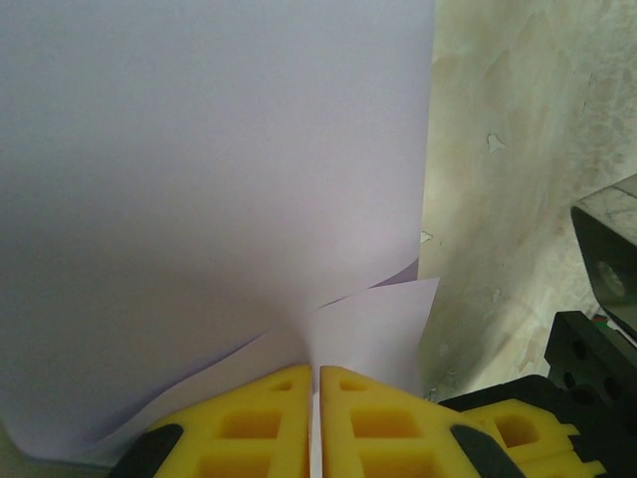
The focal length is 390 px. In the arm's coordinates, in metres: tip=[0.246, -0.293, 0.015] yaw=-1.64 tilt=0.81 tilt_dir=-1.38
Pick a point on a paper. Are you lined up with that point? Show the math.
Paper: pixel (200, 199)
Where the gripper would land if lowered vertically: (306, 379)
Gap right in the image ≈ -0.025 m
Gap up in the image ≈ 0.047 m
Image right, in the arm's axes = (cos(yaw), sin(yaw)) = (cos(-1.64), sin(-1.64)) = (-0.069, -0.998)
Image up, in the arm's axes = (-sin(yaw), cos(yaw)) = (0.998, -0.069)
Move = gap right × image right + gap up × image up = -0.025 × (-0.069, -0.998) + 0.047 × (0.998, -0.069) = (0.049, 0.022) m
New position = tip + move = (0.246, -0.293) + (0.049, 0.022) = (0.295, -0.271) m
Length of the move = √(0.049² + 0.022²) = 0.054 m
Lined up (within 0.02 m)? 0.054 ≥ 0.02, so no
